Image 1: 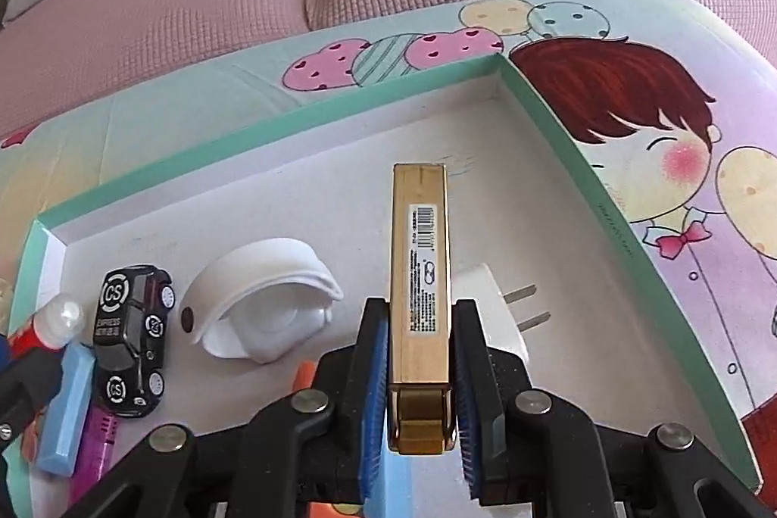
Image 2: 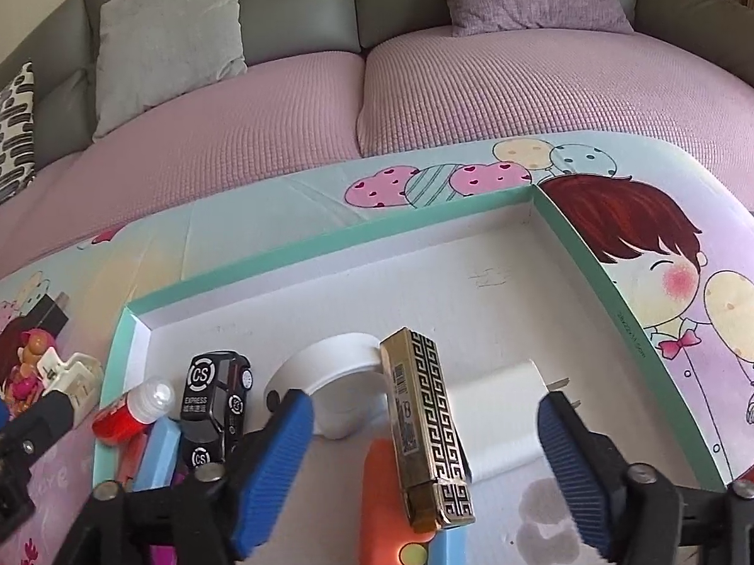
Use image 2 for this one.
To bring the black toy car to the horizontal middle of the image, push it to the right.
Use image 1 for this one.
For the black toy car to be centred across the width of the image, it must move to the right.
